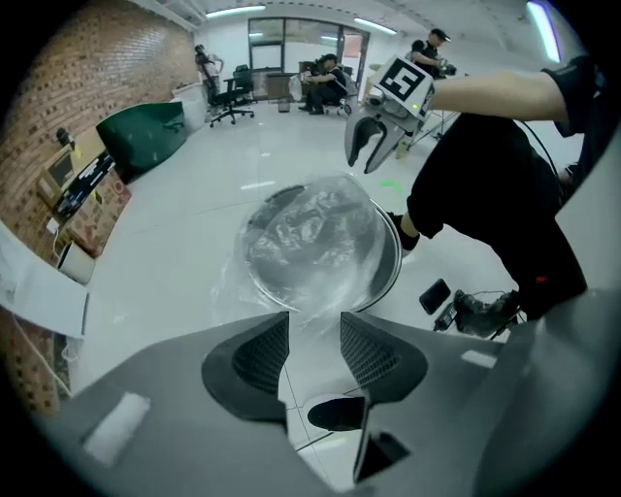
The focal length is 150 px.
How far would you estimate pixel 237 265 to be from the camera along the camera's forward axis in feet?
1.628

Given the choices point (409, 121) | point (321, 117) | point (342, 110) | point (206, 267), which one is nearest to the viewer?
point (409, 121)

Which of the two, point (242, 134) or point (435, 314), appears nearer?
point (435, 314)

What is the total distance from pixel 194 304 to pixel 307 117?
7.955ft

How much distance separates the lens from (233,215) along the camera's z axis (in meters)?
0.627

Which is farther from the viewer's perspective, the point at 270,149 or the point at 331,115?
the point at 331,115

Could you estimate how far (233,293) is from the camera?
440 millimetres

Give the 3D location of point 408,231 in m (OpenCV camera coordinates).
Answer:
(0.345, -0.042, 0.472)

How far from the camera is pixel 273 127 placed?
1387 mm

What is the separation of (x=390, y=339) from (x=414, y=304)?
53.1 centimetres

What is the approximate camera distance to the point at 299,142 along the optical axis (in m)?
1.129

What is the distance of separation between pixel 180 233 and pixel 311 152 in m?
1.001

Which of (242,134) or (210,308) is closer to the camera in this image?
(210,308)

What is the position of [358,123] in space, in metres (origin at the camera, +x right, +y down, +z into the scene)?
(0.081, -0.208, 0.207)

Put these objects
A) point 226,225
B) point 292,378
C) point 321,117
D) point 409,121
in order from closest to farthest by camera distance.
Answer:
point 409,121 < point 292,378 < point 226,225 < point 321,117

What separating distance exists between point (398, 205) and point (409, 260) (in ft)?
1.165

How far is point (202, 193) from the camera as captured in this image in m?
0.709

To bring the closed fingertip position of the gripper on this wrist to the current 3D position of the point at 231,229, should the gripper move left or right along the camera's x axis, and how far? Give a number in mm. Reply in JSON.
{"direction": "left", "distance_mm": 355}

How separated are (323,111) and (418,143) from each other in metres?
1.609

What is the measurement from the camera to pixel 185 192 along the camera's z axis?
717mm

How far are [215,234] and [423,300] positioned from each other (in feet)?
2.853

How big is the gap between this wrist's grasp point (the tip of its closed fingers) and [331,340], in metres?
0.357

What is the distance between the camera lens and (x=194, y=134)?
1.451m

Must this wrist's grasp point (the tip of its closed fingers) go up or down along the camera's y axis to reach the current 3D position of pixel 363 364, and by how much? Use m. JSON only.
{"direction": "down", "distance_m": 0.033}

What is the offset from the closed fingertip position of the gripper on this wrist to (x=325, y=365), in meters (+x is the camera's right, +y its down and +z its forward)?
(0.029, 0.290, 0.228)

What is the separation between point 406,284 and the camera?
483mm

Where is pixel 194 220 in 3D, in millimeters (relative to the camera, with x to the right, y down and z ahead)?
(-574, -109, 598)
